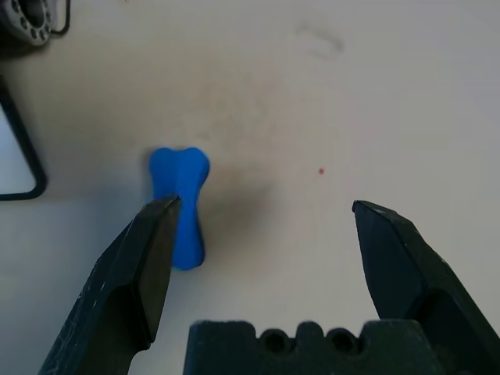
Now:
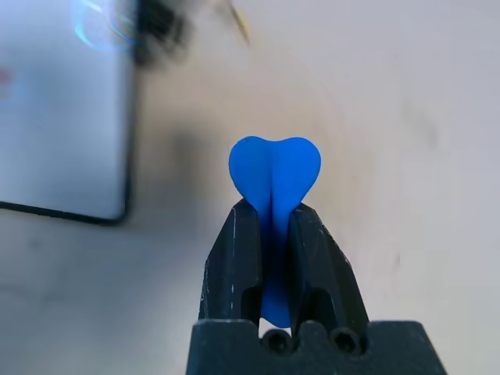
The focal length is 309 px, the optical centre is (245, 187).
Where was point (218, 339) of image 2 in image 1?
on the gripper
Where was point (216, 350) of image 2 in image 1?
on the gripper
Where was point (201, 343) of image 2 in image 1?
on the gripper
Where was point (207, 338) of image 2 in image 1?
on the gripper
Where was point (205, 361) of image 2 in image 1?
on the gripper
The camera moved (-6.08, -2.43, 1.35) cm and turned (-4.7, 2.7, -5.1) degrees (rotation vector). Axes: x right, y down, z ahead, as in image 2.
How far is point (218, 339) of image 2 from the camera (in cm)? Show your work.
Match in image 1: it moves with the camera, so can't triangulate
Depth ≈ 5.8 cm
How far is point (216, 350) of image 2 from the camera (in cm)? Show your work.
Match in image 1: it moves with the camera, so can't triangulate
Depth ≈ 5.6 cm
